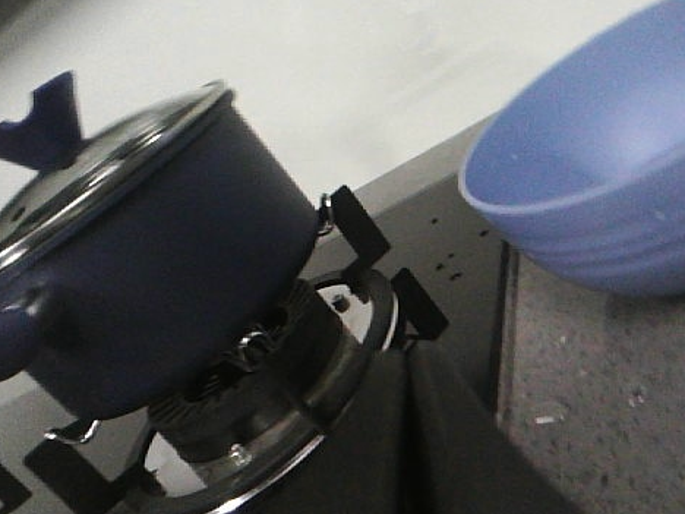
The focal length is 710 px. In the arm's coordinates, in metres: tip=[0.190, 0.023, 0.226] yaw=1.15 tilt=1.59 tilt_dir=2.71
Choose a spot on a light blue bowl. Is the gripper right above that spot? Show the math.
Light blue bowl: pixel (659, 164)
Spot straight below the gripper: below the image
Gap right in the image ≈ 0.064 m
Gap up in the image ≈ 0.097 m
Image right, in the arm's axes = (cos(yaw), sin(yaw)) = (cos(1.15), sin(1.15)) = (0.408, 0.913)
Image up, in the arm's axes = (-sin(yaw), cos(yaw)) = (-0.913, 0.408)
Move = gap right · image right + gap up · image up = 0.064 · (0.408, 0.913) + 0.097 · (-0.913, 0.408) = (-0.062, 0.098) m
New position = tip + move = (0.190, 0.023) + (-0.062, 0.098) = (0.128, 0.121) m
Distance to move = √((-0.062)² + 0.098²) = 0.116 m
Lined up (within 0.02 m)? 0.116 ≥ 0.02, so no
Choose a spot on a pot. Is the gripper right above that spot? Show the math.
Pot: pixel (158, 233)
Spot straight below the gripper: below the image
Gap right in the image ≈ -0.106 m
Gap up in the image ≈ 0.176 m
Image right, in the arm's axes = (cos(yaw), sin(yaw)) = (cos(1.15), sin(1.15)) = (0.408, 0.913)
Image up, in the arm's axes = (-sin(yaw), cos(yaw)) = (-0.913, 0.408)
Move = gap right · image right + gap up · image up = -0.106 · (0.408, 0.913) + 0.176 · (-0.913, 0.408) = (-0.204, -0.025) m
New position = tip + move = (0.190, 0.023) + (-0.204, -0.025) = (-0.014, -0.002) m
Distance to move = √((-0.204)² + (-0.025)²) = 0.206 m
Lined up (within 0.02 m)? 0.206 ≥ 0.02, so no
